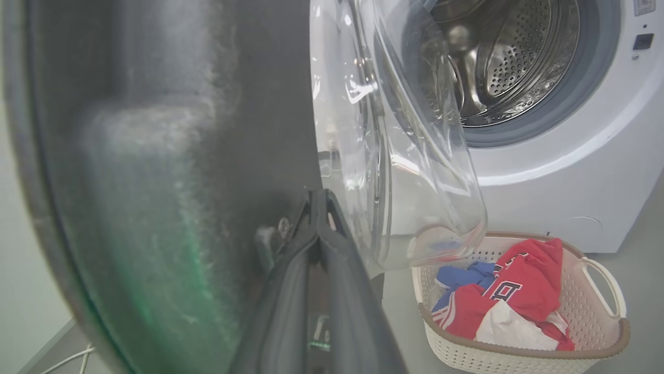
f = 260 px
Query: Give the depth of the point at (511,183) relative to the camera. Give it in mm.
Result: Around 516mm.
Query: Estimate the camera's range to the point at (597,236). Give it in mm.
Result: Around 537mm.
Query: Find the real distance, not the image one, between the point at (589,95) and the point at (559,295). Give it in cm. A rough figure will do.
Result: Around 37cm.
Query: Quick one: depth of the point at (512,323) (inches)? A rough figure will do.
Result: Around 16in.
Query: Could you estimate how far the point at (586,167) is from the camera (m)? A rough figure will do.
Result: Around 0.46m.
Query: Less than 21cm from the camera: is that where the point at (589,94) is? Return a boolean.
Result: False
